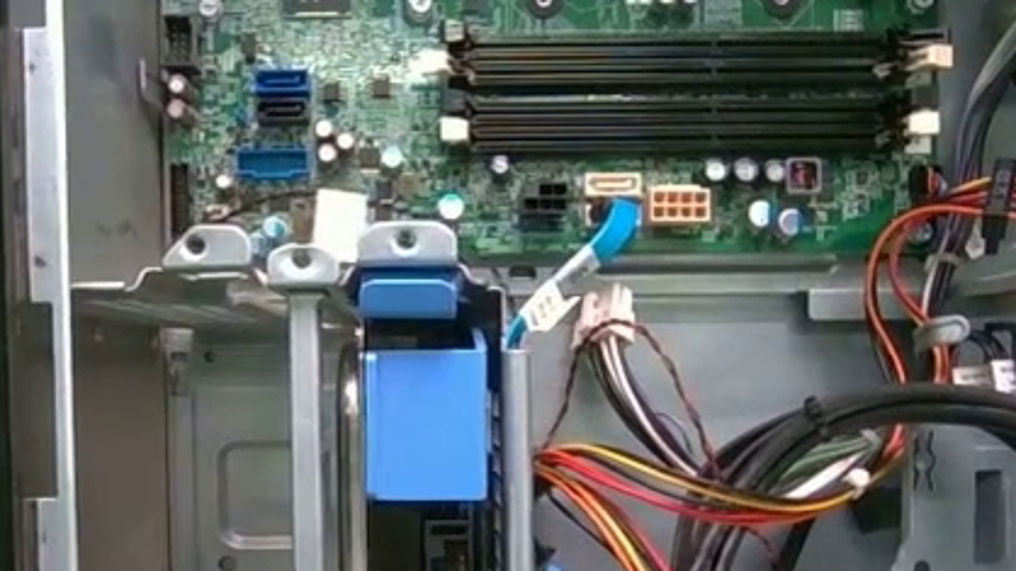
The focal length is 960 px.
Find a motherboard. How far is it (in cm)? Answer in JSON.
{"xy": [492, 23], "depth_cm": 30.7}
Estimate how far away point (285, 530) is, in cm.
32.7
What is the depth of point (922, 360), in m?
0.296
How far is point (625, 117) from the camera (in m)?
0.303
